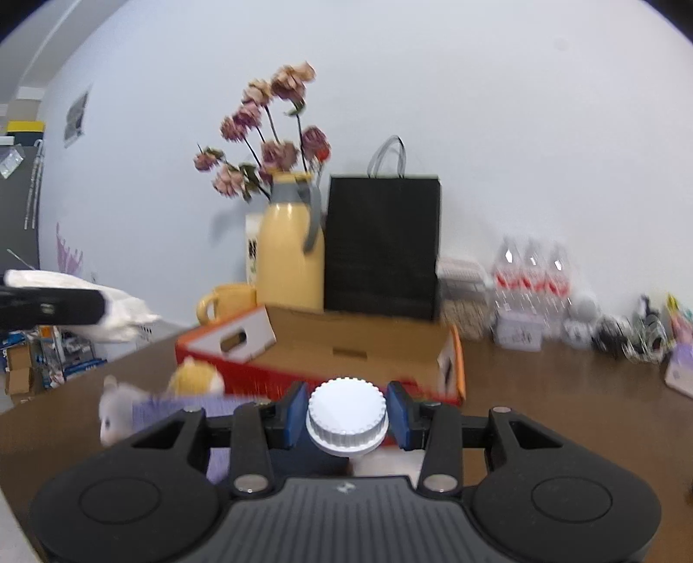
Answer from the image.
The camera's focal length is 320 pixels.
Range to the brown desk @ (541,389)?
0.417 metres.
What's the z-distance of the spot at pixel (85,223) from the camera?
1.243 metres.
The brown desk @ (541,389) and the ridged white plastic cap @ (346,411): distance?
0.419 metres.
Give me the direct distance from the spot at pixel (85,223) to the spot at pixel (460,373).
1.854 metres.
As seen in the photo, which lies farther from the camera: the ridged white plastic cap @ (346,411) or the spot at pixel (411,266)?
The spot at pixel (411,266).
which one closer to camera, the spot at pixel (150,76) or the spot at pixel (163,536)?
The spot at pixel (163,536).
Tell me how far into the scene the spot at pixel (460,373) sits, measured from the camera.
0.310 metres.
